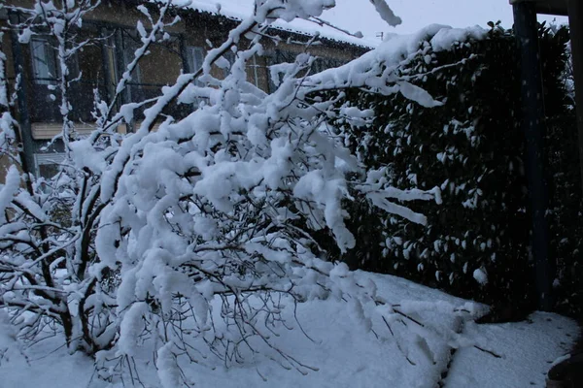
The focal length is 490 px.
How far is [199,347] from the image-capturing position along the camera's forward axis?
300 cm

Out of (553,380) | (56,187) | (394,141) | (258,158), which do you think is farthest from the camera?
(394,141)

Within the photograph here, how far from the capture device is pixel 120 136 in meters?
3.33

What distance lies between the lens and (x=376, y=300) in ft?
6.20

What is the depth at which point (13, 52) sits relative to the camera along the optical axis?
35.1ft

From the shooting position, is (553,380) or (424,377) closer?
(553,380)

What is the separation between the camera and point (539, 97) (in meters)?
3.79

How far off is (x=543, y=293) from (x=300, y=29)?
43.4 feet

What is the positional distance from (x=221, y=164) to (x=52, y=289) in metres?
1.23

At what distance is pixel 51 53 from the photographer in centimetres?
1270

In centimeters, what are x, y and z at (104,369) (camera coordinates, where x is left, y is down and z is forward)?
(96, 90, 250)

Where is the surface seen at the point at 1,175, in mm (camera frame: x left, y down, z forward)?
(6692, -437, 11227)

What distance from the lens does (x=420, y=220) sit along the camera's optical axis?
6.69ft

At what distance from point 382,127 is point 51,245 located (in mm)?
2922

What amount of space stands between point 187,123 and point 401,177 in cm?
262

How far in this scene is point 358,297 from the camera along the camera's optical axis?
1924 mm

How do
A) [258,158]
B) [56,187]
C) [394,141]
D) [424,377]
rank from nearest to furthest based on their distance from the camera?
[258,158]
[424,377]
[56,187]
[394,141]

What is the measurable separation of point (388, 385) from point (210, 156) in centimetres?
166

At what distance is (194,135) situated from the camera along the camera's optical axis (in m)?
2.14

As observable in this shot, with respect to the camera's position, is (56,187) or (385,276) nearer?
(56,187)

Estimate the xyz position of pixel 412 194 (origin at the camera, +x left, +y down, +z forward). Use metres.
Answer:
(-0.51, 0.00, 2.07)

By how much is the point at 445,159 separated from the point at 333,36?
13.1 m
